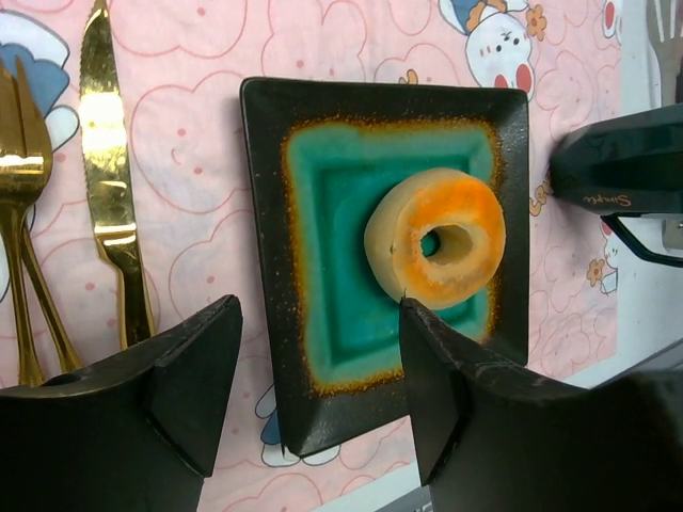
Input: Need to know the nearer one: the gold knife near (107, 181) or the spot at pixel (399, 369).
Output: The gold knife near (107, 181).
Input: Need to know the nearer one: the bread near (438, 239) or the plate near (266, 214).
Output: The plate.
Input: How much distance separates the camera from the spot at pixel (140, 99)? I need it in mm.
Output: 198 mm.
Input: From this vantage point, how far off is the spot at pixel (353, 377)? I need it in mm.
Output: 263 mm.
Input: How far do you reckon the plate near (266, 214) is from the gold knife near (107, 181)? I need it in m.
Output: 0.076 m.
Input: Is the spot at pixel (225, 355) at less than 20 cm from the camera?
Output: Yep.
